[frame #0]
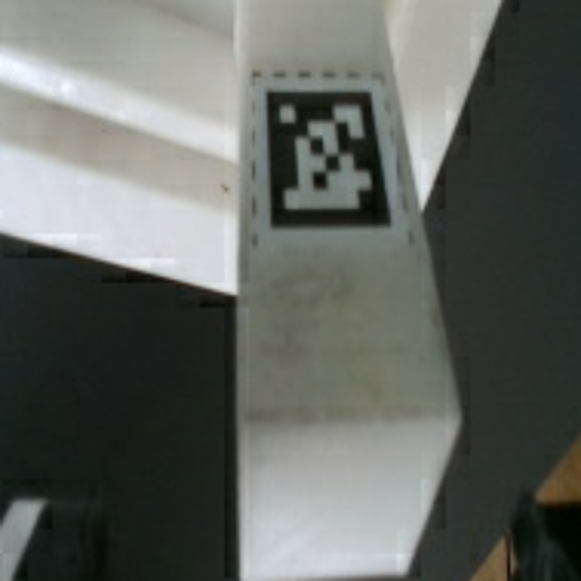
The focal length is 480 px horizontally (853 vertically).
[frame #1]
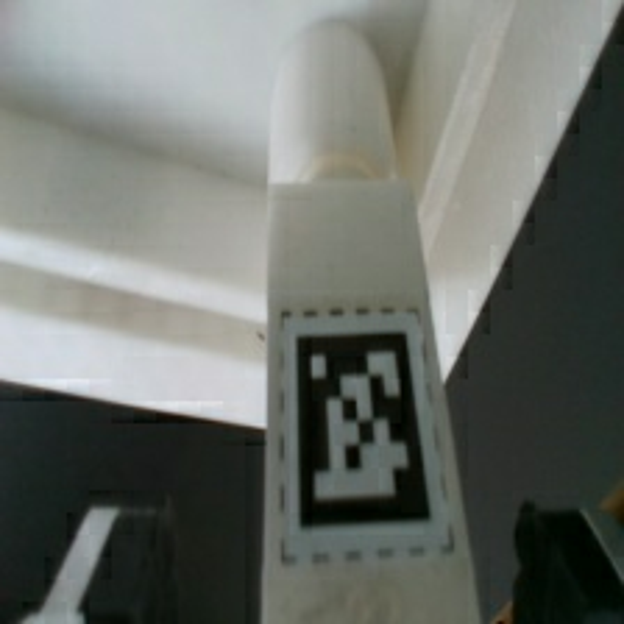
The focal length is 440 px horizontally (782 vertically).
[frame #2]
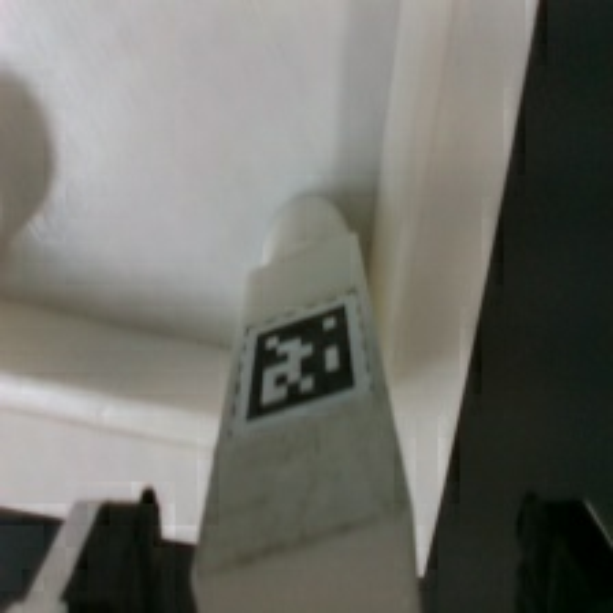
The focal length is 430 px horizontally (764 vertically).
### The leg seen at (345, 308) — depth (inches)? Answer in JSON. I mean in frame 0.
{"value_in": 3.1}

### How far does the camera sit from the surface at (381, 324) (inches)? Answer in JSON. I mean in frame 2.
{"value_in": 4.8}

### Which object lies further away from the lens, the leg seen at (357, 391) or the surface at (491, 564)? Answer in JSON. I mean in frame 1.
{"value": "surface at (491, 564)"}

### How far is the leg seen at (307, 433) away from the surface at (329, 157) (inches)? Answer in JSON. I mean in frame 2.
{"value_in": 3.0}

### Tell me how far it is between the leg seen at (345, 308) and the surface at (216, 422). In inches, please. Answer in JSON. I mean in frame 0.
{"value_in": 6.9}

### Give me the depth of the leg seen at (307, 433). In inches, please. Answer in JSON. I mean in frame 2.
{"value_in": 2.7}

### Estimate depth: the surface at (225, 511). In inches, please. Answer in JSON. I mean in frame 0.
{"value_in": 11.1}

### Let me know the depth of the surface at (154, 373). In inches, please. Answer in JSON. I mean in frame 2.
{"value_in": 5.2}

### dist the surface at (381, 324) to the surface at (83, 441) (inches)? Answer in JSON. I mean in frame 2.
{"value_in": 3.5}

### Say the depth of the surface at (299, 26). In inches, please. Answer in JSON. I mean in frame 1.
{"value_in": 4.5}

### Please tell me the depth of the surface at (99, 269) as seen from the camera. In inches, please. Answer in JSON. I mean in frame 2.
{"value_in": 5.6}

